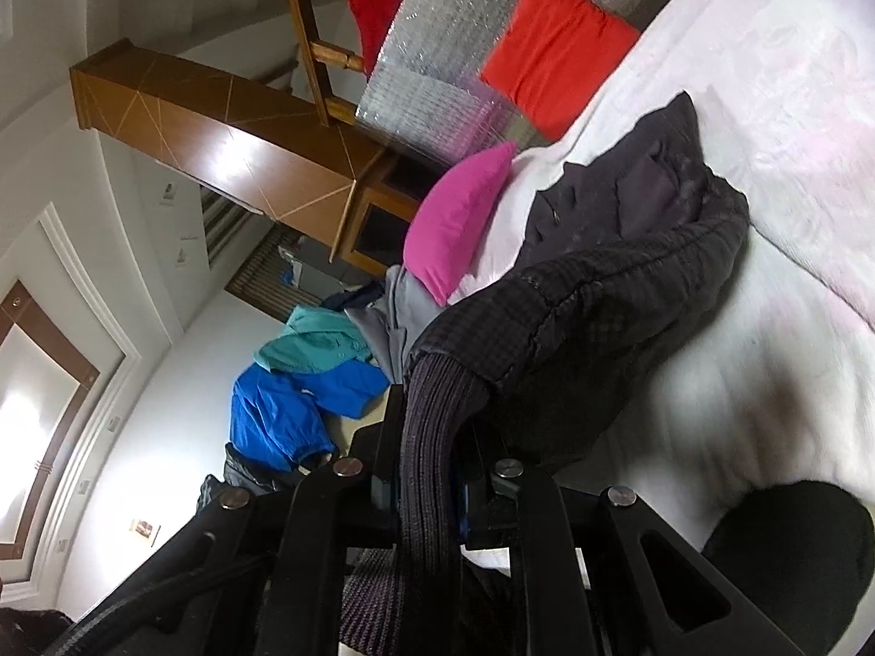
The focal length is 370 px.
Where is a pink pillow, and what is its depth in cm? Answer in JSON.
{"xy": [446, 228], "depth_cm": 80.5}
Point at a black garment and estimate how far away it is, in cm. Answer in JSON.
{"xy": [614, 293], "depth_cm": 14.5}
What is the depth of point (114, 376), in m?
2.851
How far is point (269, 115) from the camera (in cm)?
121.2
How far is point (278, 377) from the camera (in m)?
1.006
